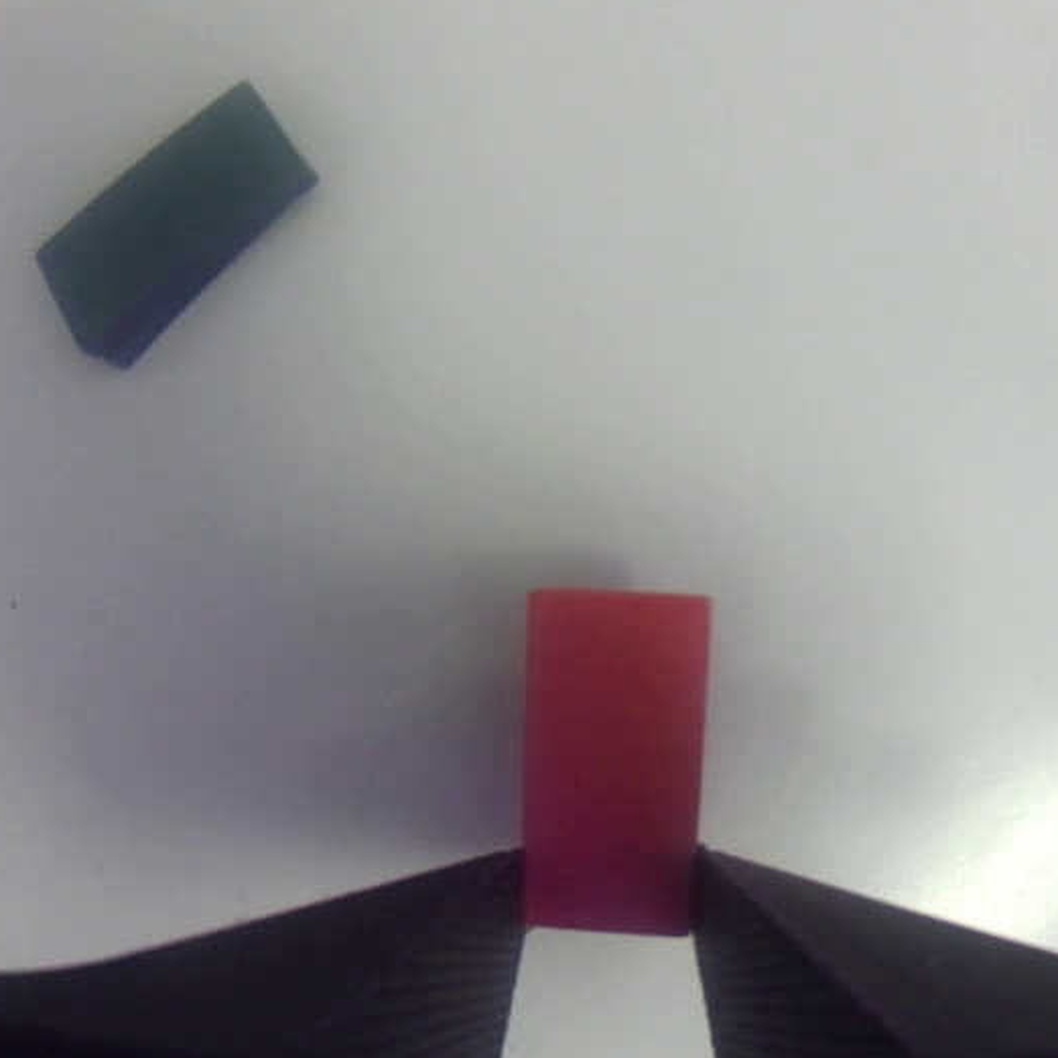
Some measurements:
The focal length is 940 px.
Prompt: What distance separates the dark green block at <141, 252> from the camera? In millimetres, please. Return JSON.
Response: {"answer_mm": 113}

